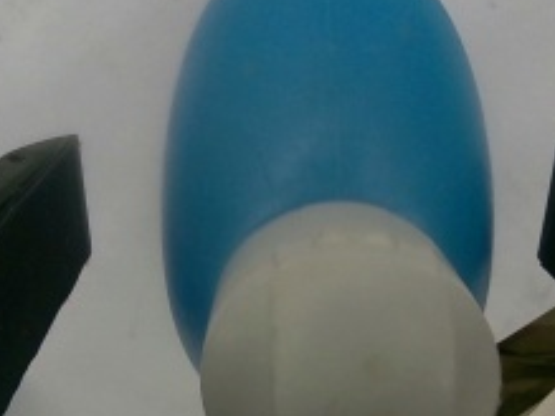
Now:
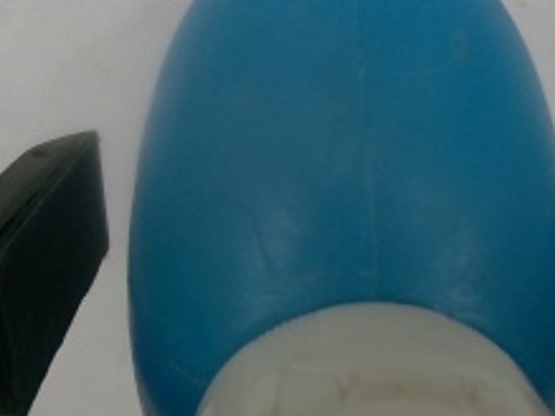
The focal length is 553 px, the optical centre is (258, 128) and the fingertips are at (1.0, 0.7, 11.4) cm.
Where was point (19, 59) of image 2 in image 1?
[38, 57]
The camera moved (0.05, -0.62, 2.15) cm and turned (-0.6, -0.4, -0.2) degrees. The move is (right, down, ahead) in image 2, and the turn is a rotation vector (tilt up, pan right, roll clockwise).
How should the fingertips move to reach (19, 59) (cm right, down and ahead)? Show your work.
Same point in image 1: (38, 57)
Lens distortion: small
Corrected for the turn = (38, 57) rotated by (0.6, 0.4, 0.2) degrees = (42, 51)
Parallax in x = 42 - 19 = 23 px
Pixels from centre = 42 - 258 = -216 px
Depth = (focal length * move right - pixels from centre * move ahead) / parallax = (553 * 0.05 - (-216) * 2.15) / 23 = (27.65 - (-464.4)) / 23 = 492.05 / 23 = 21.4 cm
Right of the camera = (x - centre x) * depth / focal length = (19 - 258) * 21.4 / 553 = -9.2 cm
Down from the camera = (y - centre y) * depth / focal length = (59 - 128) * 21.4 / 553 = -2.7 cm
Offset = (right, down, depth) - fingertips = (-9.2, -2.7, 21.4) - (1.0, 0.7, 11.4) = (-10.2, -3.4, 10.0) cm
Between the fingers? no
